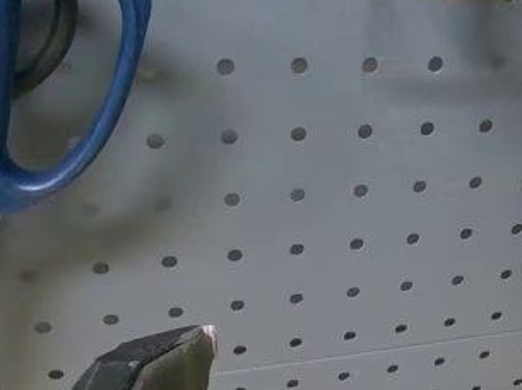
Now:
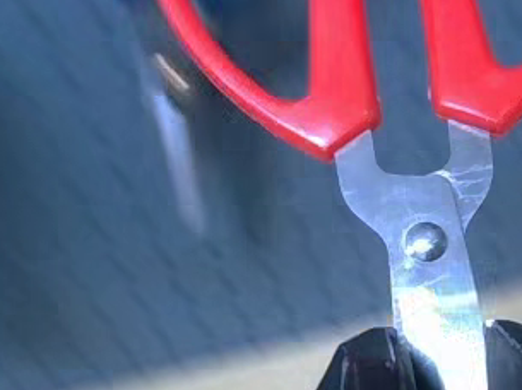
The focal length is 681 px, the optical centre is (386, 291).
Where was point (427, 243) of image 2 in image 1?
moved
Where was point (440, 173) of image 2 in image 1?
moved
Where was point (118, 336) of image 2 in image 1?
out of view
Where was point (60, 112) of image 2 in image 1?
out of view
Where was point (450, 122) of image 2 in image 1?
moved
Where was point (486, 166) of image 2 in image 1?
moved
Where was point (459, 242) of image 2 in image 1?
moved
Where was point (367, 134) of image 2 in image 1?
moved
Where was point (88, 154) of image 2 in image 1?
out of view
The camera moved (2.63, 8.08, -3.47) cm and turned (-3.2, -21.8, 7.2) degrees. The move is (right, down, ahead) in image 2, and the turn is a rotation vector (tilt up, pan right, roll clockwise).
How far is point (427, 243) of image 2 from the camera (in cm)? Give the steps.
Same point in image 1: it moved, so can't triangulate
Depth by eye ≈ 10.6 cm
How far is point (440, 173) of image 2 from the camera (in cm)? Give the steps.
Same point in image 1: it moved, so can't triangulate
Depth by eye ≈ 10.9 cm
